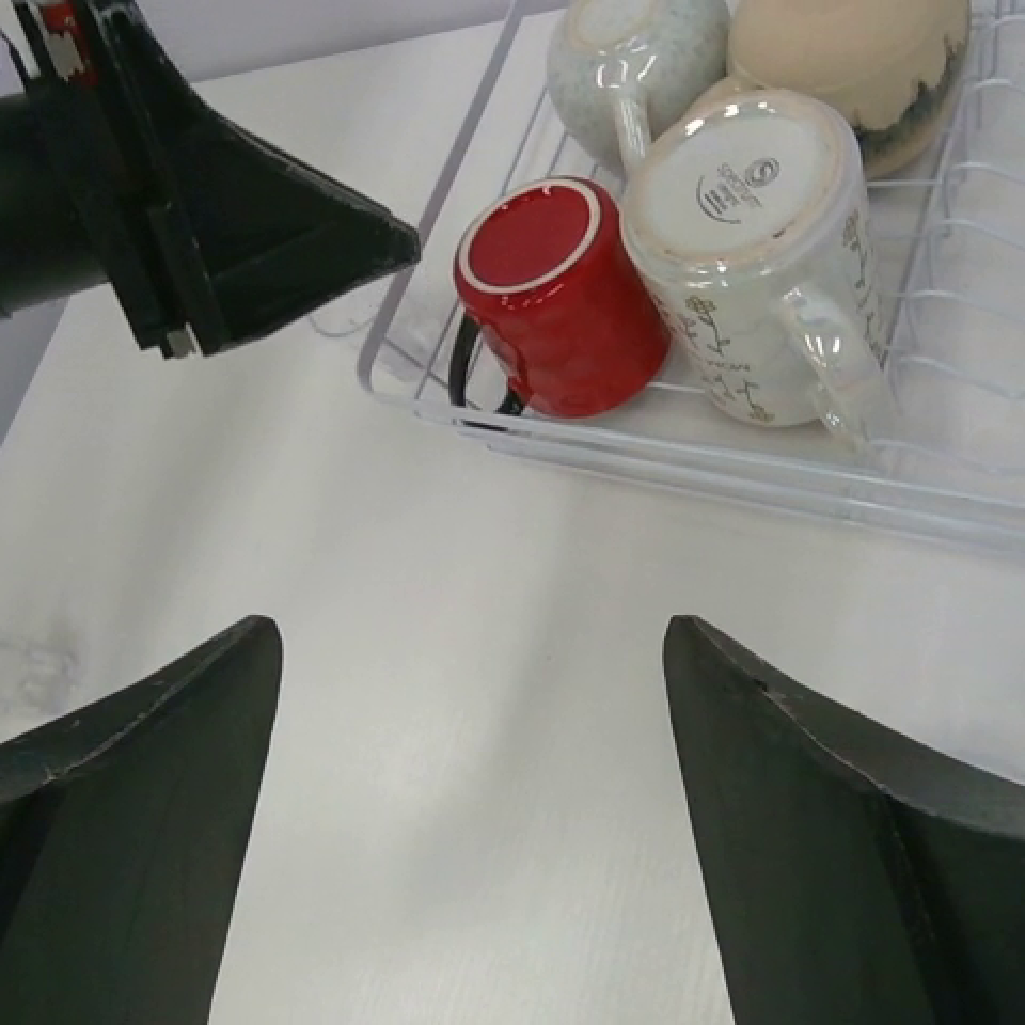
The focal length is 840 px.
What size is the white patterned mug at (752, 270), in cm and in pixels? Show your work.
Actual size: about 13.6 cm
Endpoints: (729, 103), (775, 427)
Apparent size = sqrt((775 - 729)^2 + (427 - 103)^2) = 327 px
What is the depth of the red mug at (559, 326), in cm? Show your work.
Actual size: about 11.2 cm
Endpoints: (555, 415), (568, 178)
Apparent size = sqrt((568 - 555)^2 + (415 - 178)^2) = 237 px
Depth = focal length * actual size / apparent size = 840 * 11.2 / 237 = 39.7 cm
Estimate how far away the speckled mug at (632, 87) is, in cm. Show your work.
Actual size: about 8.0 cm
Endpoints: (549, 87), (707, 87)
Apparent size = 707 - 549 = 158 px
Depth = focal length * actual size / apparent size = 840 * 8.0 / 158 = 42.5 cm
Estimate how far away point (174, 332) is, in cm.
25.4
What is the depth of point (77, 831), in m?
0.076
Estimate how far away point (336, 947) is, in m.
0.421
